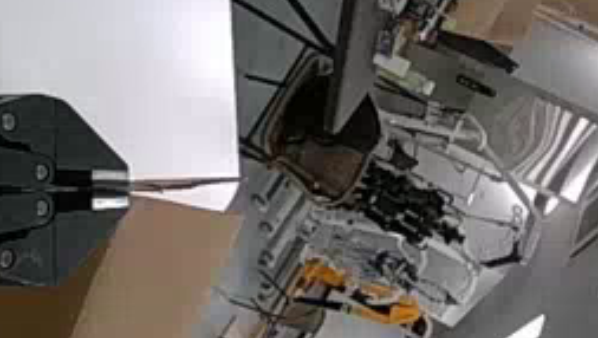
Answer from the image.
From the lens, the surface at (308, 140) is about 220 cm away.
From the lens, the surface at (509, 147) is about 465 cm away.
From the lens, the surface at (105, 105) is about 42 cm away.
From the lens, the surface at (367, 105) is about 208 cm away.
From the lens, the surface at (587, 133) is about 428 cm away.
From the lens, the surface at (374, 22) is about 131 cm away.
